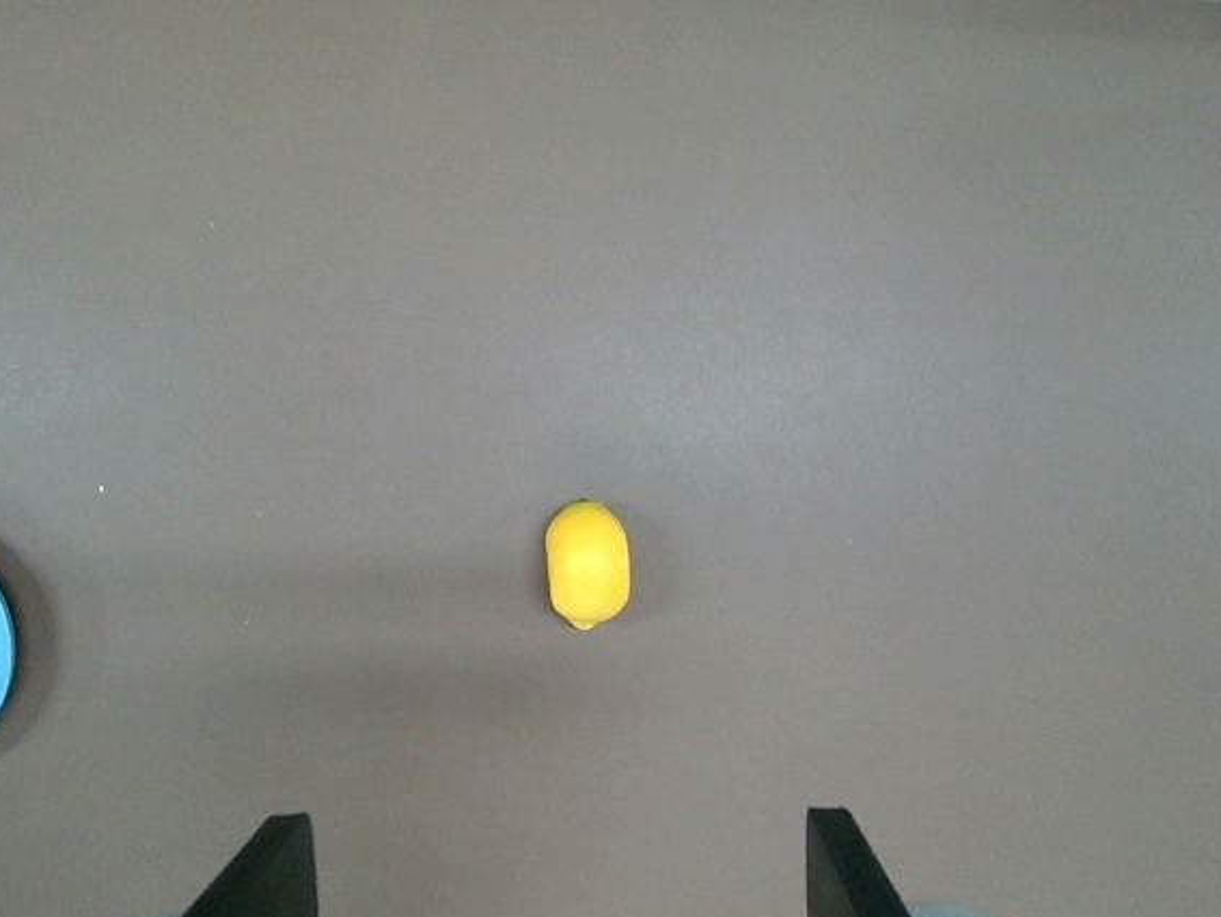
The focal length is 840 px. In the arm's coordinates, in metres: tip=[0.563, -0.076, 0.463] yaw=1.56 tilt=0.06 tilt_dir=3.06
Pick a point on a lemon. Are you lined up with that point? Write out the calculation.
Lemon: at (590, 544)
Where the gripper would land: (592, 574)
Offset right in the image: about -0.002 m
Offset up in the image: about 0.021 m
Image right, in the arm's axes = (cos(yaw), sin(yaw)) = (cos(1.56), sin(1.56)) = (0.011, 1.000)
Image up, in the arm's axes = (-sin(yaw), cos(yaw)) = (-1.000, 0.011)
Move = offset right * image right + offset up * image up = -0.002 * (0.011, 1.000) + 0.021 * (-1.000, 0.011) = (-0.021, -0.002) m
Goal = tip + move = (0.563, -0.076) + (-0.021, -0.002) = (0.542, -0.078) m
Length of the move = sqrt((-0.021)^2 + (-0.002)^2) = 0.021 m
Lined up (within 0.02 m)? 0.021 >= 0.02, so no
